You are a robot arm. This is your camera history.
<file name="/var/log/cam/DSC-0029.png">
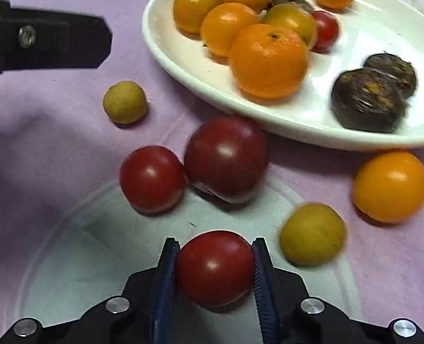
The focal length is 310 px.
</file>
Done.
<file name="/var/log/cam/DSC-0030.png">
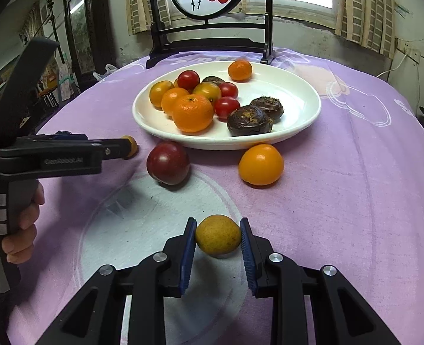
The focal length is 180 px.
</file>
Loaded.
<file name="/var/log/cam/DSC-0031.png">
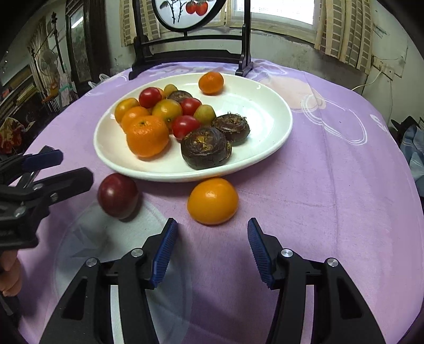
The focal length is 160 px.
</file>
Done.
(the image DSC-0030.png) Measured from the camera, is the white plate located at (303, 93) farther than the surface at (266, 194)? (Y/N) Y.
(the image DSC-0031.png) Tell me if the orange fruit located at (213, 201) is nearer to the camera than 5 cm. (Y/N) N.
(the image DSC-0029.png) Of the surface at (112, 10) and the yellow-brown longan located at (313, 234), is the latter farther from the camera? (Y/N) N.
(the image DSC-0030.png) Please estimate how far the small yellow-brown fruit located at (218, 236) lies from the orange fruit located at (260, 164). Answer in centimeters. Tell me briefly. approx 6.8 cm
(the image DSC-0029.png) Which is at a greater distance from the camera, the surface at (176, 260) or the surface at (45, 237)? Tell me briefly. The surface at (45, 237) is deeper.
